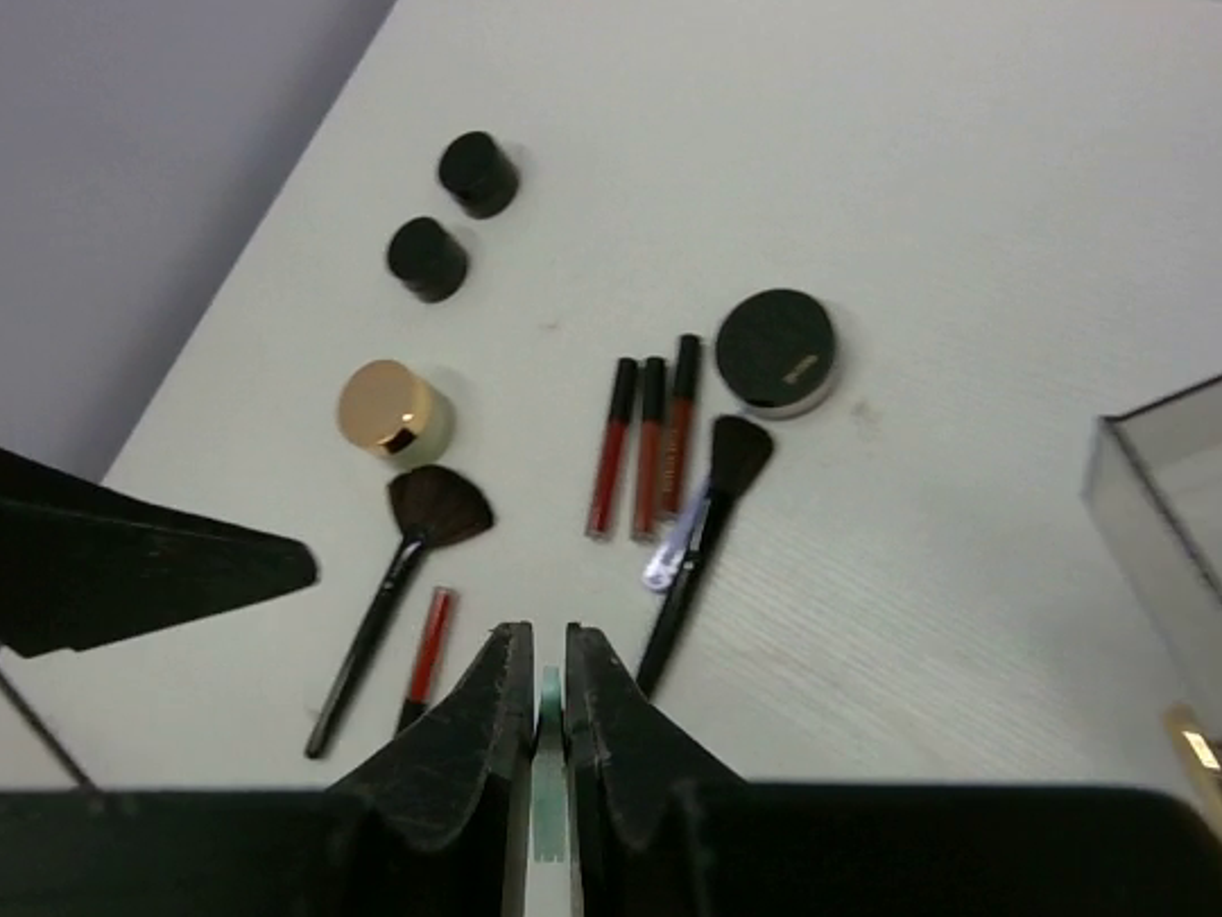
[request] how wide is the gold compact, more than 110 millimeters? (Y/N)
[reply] N.
